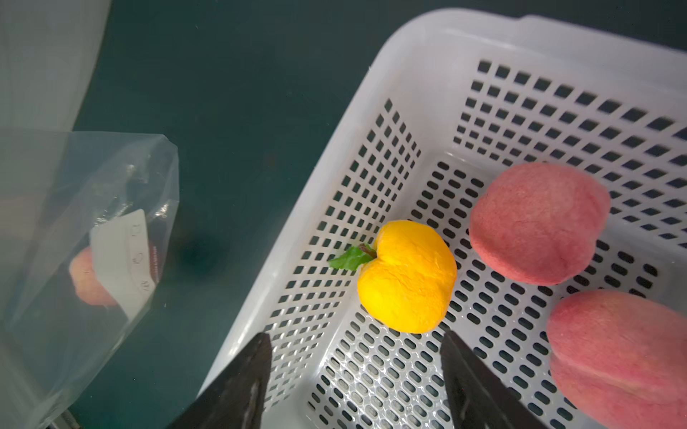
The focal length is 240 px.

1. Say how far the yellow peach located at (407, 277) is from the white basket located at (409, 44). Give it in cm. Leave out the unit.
12.9
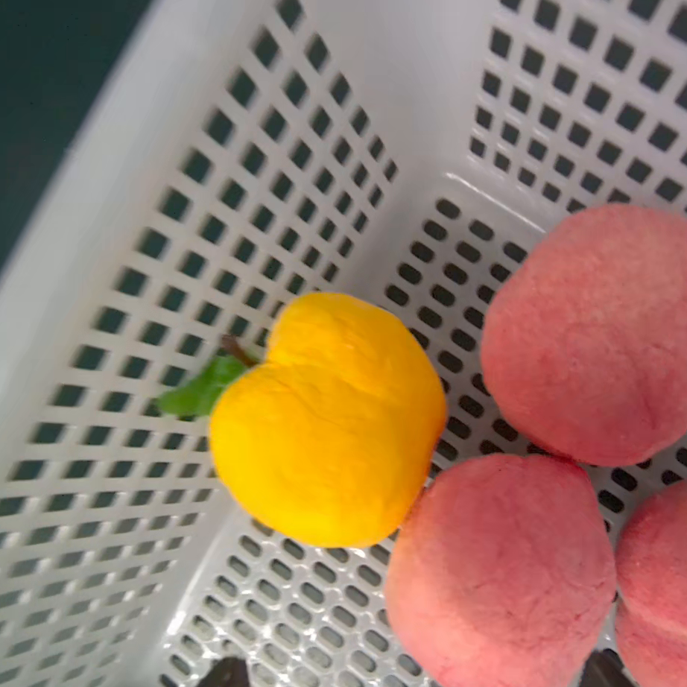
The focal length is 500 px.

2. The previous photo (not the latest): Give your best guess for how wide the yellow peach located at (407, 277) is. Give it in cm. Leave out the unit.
6.0
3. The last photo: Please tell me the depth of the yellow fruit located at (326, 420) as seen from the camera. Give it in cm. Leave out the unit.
13.5
